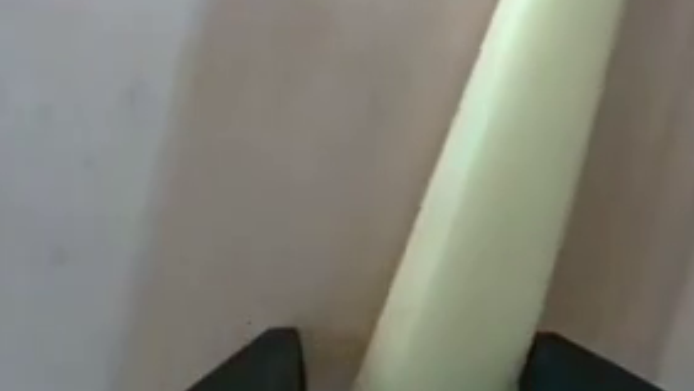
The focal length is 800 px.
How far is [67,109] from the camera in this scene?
0.103 meters

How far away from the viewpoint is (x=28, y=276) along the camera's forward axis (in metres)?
0.107

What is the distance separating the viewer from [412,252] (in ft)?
0.337

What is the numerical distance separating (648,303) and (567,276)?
0.49 inches

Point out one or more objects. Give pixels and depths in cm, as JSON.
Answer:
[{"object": "cream-handled knife", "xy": [508, 170], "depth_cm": 9.8}]

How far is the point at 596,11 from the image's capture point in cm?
9.7

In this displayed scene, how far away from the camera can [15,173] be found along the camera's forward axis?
0.104 metres

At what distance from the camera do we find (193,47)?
0.103 m

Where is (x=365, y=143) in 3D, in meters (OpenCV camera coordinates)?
(0.002, -0.007, 0.106)

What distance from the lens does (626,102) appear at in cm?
10.5

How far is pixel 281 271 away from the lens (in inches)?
4.27

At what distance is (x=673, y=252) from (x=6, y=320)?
0.302ft

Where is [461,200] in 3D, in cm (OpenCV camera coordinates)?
(1.4, 0.1, 9.9)

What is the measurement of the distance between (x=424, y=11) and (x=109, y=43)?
4.0 cm
